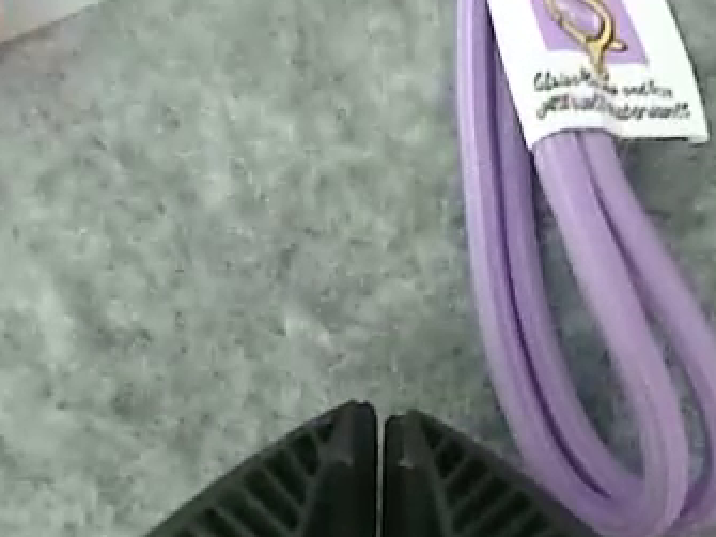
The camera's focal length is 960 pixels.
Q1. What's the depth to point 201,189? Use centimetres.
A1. About 14.0 centimetres.

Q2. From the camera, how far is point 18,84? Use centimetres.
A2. Its depth is about 14.4 centimetres.

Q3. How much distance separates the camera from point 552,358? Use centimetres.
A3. I'd say 12.8 centimetres.

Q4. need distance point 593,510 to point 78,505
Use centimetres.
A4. ~7.0 centimetres

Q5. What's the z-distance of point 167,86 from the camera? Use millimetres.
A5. The depth is 142 millimetres.

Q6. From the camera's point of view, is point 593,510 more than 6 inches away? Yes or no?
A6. no

